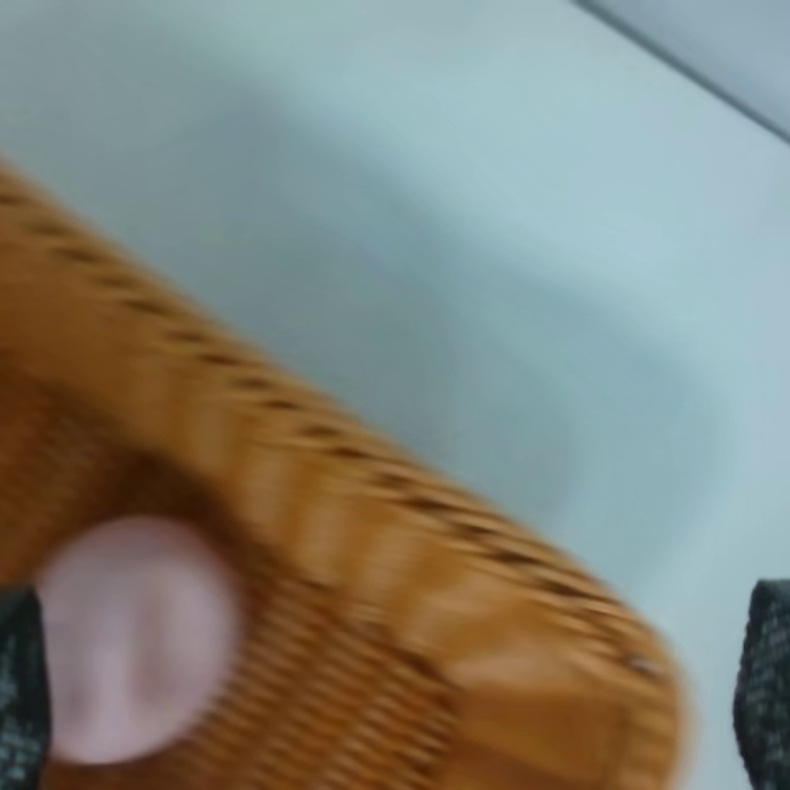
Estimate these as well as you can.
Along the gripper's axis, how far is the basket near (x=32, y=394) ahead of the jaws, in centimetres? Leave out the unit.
21.7

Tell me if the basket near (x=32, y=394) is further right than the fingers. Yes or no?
No

